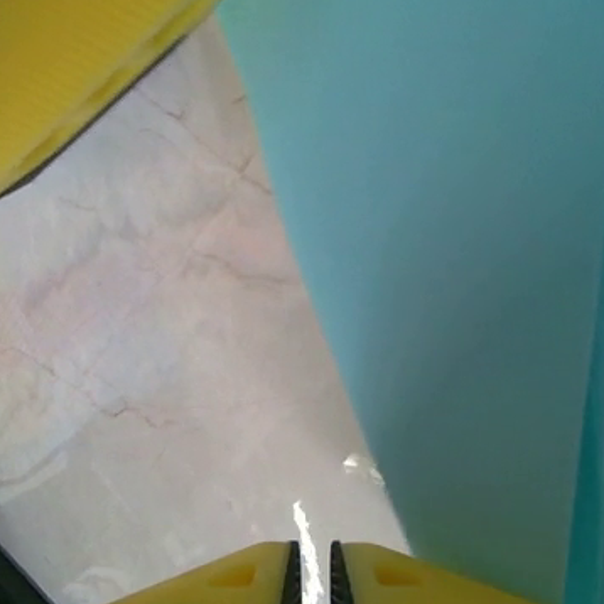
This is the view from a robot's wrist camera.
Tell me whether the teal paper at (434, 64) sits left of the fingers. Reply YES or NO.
NO.

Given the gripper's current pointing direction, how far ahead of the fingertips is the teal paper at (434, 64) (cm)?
Roughly 0.7 centimetres.

